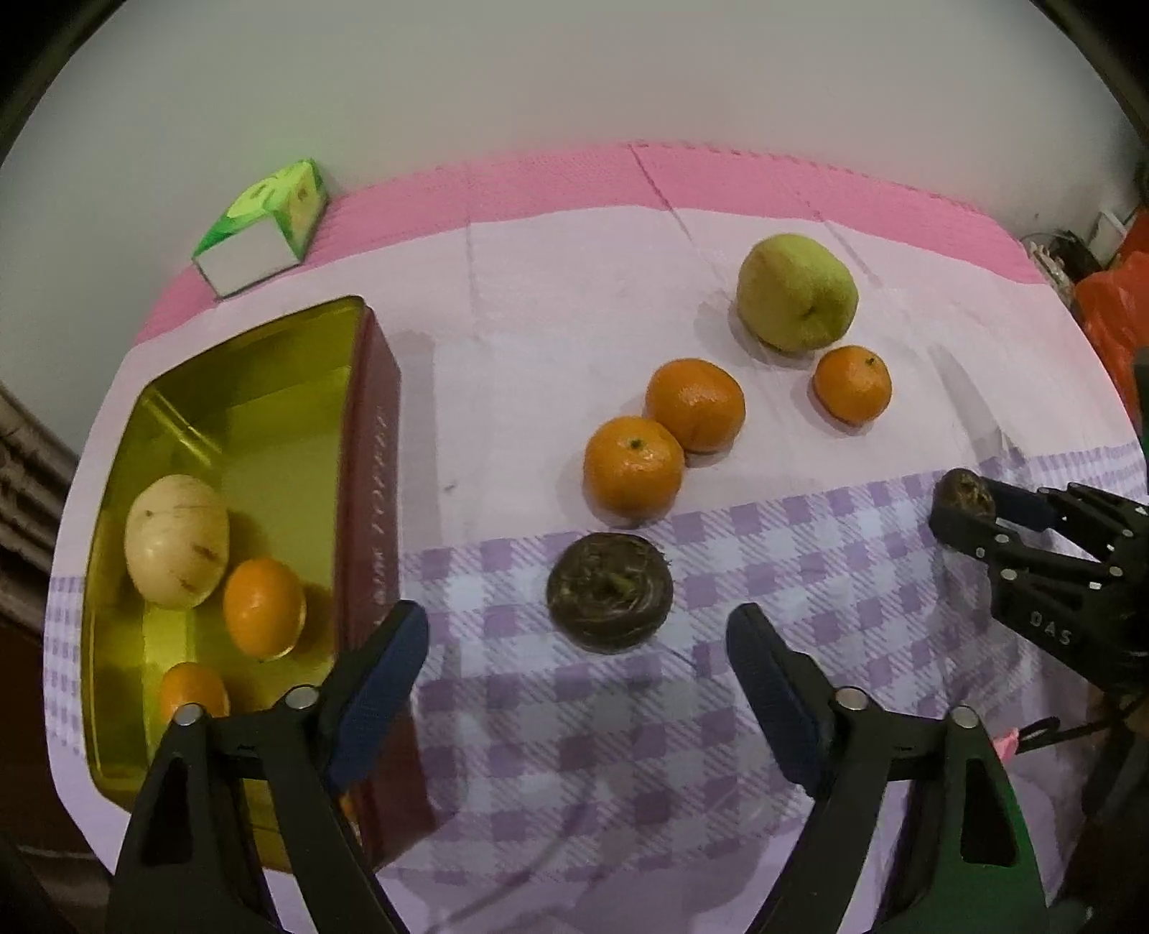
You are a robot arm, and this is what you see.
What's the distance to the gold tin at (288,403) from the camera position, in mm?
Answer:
212 millimeters
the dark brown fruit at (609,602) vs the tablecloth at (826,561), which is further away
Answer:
the tablecloth
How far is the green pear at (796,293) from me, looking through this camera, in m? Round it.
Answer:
0.18 meters
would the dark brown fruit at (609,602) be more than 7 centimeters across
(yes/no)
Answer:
no
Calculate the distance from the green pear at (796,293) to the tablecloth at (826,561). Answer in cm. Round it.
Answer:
12 centimeters
